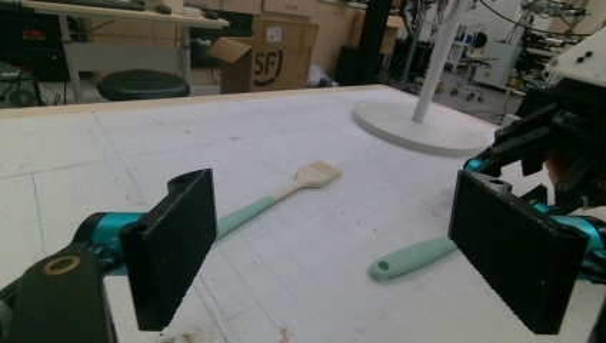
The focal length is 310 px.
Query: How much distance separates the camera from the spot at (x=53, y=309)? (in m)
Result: 0.047 m.
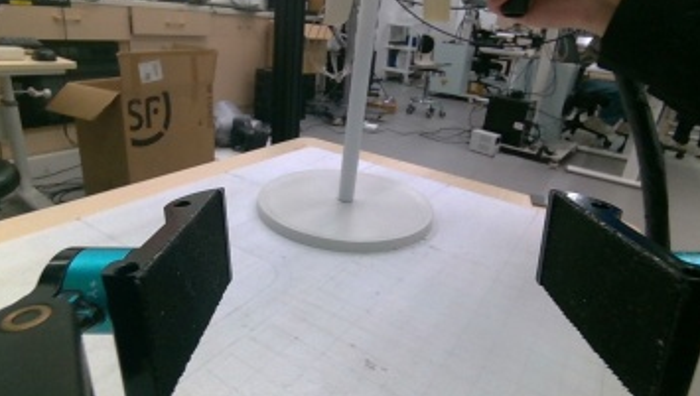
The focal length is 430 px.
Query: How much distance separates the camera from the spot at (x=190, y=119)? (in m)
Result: 1.892 m.
